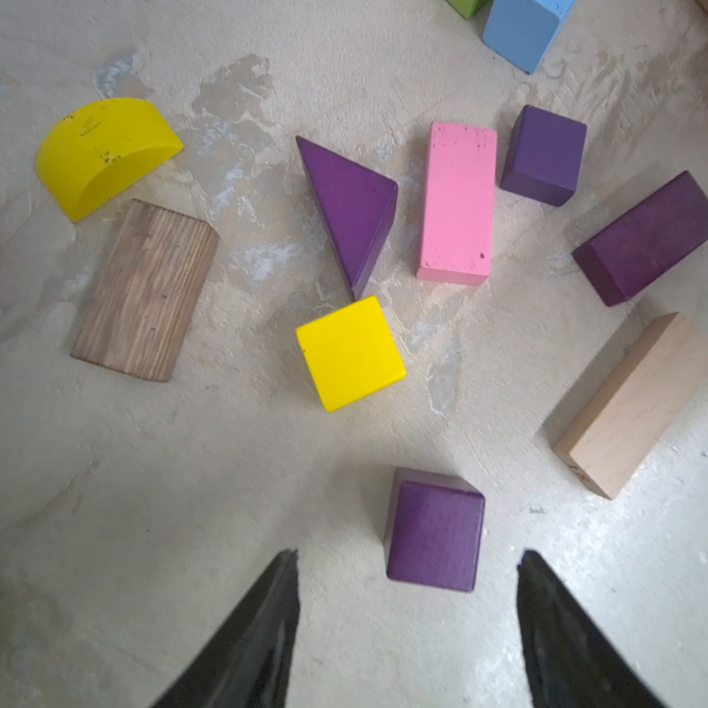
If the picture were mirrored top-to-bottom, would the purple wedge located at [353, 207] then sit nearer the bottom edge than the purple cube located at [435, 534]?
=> Yes.
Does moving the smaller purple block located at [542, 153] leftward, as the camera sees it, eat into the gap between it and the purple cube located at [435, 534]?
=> Yes.
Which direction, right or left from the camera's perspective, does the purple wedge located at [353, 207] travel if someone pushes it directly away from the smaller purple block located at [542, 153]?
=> Left.
